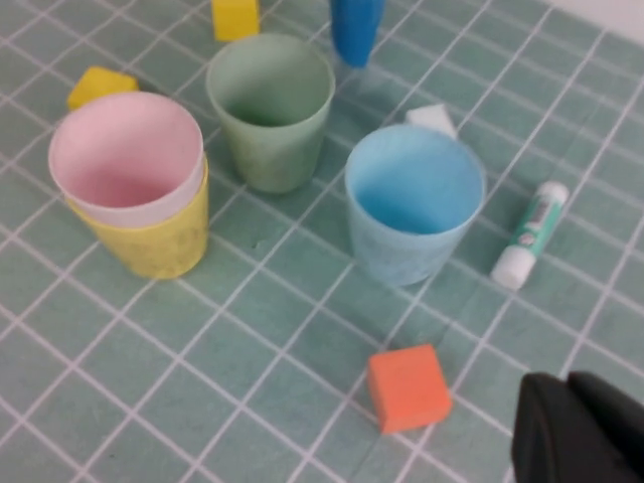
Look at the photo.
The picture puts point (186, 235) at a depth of 14.0 in.
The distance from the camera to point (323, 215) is 16.6 in.
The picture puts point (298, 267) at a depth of 15.8 in.
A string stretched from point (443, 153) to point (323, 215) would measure 4.0 in.
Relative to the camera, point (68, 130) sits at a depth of 12.8 in.
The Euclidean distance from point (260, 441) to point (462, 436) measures 4.6 in.
